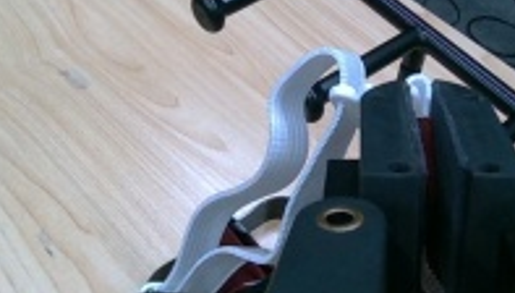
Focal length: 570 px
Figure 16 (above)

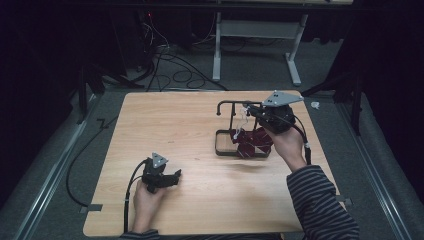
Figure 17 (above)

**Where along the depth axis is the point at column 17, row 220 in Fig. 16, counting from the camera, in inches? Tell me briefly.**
The depth is 13.7 inches.

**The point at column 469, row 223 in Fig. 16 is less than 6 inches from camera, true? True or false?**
true

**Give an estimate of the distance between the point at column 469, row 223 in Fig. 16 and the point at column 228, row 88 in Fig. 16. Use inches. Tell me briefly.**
Estimated: 13.7 inches.

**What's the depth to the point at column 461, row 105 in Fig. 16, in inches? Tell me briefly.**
Somewhere near 3.7 inches.

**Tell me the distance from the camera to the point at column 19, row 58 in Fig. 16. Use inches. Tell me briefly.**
Depth: 16.7 inches.

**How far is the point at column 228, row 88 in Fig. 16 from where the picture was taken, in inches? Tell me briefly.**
It's 16.4 inches away.

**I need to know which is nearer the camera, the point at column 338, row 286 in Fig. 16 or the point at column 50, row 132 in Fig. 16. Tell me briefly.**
I'd say the point at column 338, row 286 in Fig. 16.

